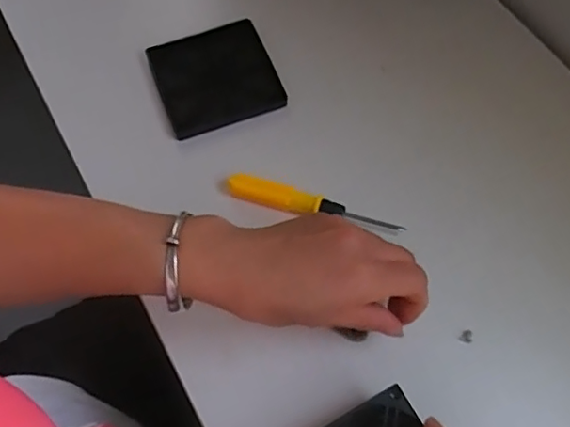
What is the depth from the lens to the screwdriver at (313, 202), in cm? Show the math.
Opposite edges: (225, 179), (403, 230)
Physical span across the view ≈ 13.8 cm
Apparent span = sqrt((403 - 225)^2 + (230 - 179)^2) = 185 px
Focal length ≈ 560 px
Depth = focal length * physical span / apparent span = 560 * 13.8 / 185 = 41.8 cm
